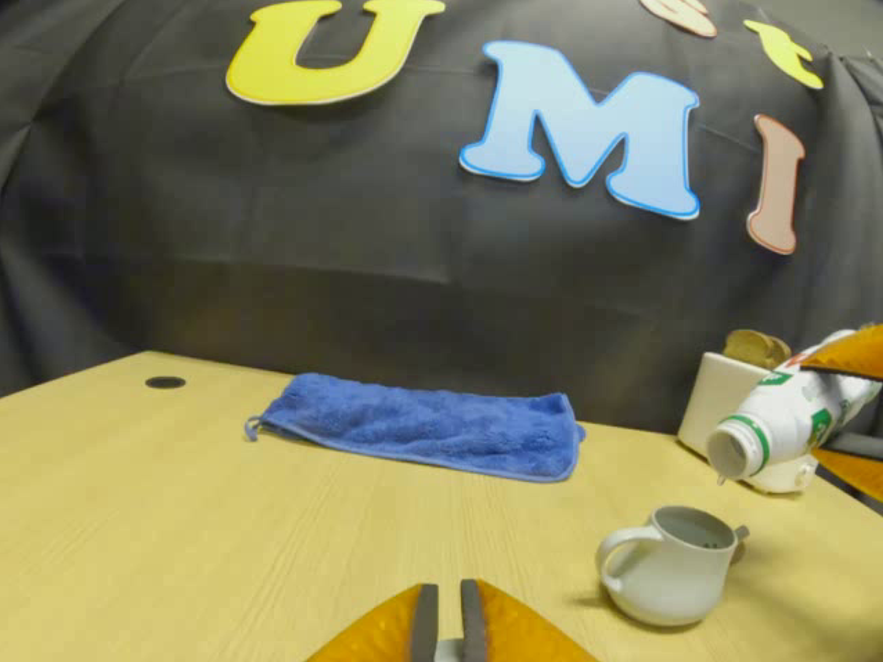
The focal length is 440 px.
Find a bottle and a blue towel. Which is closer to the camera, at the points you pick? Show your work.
Bottle: pixel (800, 405), depth ≈ 23.1 cm
Blue towel: pixel (504, 436), depth ≈ 48.9 cm
Comparison: 23.1 < 48.9
Answer: bottle
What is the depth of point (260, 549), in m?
0.259
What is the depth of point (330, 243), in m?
0.614
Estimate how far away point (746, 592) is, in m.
0.263
